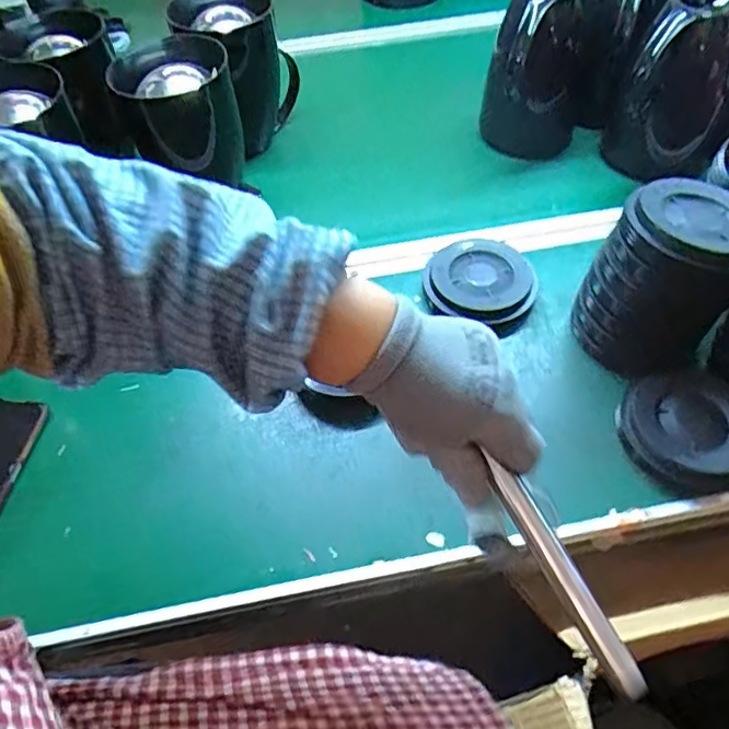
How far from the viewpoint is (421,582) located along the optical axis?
646 millimetres

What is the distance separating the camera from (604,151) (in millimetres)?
848

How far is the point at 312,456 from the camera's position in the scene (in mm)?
576

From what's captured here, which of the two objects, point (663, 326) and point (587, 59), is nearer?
point (663, 326)

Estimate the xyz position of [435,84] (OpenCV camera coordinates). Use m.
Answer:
(0.137, -0.544, 1.177)

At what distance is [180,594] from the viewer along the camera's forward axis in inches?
19.76

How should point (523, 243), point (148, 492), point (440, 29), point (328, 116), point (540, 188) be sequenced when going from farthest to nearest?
1. point (440, 29)
2. point (328, 116)
3. point (540, 188)
4. point (523, 243)
5. point (148, 492)

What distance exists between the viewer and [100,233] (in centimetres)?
28.6

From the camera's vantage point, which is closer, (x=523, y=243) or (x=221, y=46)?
(x=221, y=46)

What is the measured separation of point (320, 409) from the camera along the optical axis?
1.927ft

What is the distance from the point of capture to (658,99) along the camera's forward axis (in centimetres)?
75.7

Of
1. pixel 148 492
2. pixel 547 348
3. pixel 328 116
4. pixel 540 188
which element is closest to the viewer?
pixel 148 492

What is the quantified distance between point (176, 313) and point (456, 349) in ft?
0.500

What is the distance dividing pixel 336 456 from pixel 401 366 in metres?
0.267

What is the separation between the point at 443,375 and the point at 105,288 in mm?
177

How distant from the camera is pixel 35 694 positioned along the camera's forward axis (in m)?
0.258

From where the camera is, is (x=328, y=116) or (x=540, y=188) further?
(x=328, y=116)

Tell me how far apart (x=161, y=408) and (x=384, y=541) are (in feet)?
0.841

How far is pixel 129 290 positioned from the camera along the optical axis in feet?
0.962

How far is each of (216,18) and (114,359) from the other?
0.625 m

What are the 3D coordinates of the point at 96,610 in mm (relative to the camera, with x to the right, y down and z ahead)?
(-219, 201, 500)

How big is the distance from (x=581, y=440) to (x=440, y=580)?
20.5 centimetres

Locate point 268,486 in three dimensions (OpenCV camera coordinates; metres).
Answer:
(-0.089, 0.113, 0.567)
